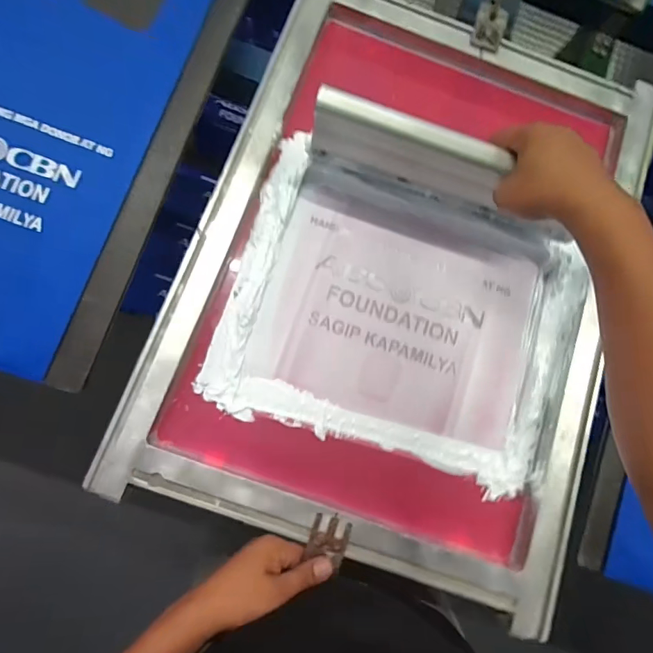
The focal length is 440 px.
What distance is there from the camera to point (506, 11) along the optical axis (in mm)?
571

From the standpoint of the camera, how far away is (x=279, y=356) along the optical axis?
48.7cm

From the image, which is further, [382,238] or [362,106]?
[382,238]

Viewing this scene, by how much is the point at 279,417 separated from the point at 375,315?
0.16 metres

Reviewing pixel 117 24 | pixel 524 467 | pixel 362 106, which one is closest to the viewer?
pixel 362 106

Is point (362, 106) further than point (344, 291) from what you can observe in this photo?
No

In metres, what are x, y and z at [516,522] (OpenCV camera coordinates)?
(0.208, 0.215, 0.483)

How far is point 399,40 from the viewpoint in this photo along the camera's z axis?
575 millimetres

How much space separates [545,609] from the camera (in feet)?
1.47

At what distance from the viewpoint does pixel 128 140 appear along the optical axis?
0.53 meters

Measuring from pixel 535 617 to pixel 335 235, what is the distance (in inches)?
17.92

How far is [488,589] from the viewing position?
44.6cm

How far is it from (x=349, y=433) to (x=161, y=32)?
0.54 metres

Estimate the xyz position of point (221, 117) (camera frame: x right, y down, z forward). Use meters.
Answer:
(-0.135, -0.268, 0.566)

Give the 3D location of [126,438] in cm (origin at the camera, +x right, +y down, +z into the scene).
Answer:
(-19.6, 11.0, 43.0)

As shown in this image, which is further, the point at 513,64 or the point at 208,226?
the point at 513,64

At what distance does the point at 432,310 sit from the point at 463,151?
18.3cm

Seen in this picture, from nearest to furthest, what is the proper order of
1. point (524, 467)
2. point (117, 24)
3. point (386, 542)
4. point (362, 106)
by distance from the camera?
1. point (362, 106)
2. point (386, 542)
3. point (524, 467)
4. point (117, 24)

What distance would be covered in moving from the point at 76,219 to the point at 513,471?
57.6 centimetres

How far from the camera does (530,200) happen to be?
36.7 centimetres

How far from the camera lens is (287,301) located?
495mm

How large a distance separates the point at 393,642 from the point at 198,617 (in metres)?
0.16

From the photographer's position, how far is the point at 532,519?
18.53 inches
